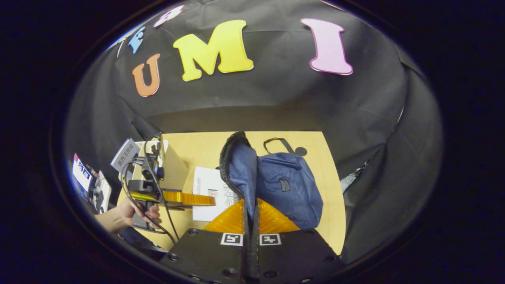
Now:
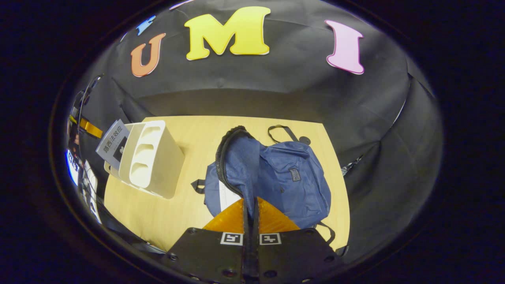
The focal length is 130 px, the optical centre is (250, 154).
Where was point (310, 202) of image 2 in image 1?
[298, 213]
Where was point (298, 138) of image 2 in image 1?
[294, 149]
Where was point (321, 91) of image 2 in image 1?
[312, 99]
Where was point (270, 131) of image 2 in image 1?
[266, 145]
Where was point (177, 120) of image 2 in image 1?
[183, 137]
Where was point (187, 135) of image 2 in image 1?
[191, 151]
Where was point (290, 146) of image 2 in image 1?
[281, 158]
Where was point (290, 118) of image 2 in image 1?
[288, 129]
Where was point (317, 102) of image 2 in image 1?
[311, 111]
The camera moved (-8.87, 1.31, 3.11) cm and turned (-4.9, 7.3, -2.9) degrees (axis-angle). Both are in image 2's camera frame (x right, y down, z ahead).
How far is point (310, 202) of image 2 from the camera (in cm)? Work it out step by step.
Match in image 1: (298, 213)
Lens distortion: too large to triangulate
Depth by eye ≈ 33.1 cm
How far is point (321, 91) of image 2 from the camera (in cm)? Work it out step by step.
Match in image 1: (312, 99)
Lens distortion: too large to triangulate
Depth by eye ≈ 46.1 cm
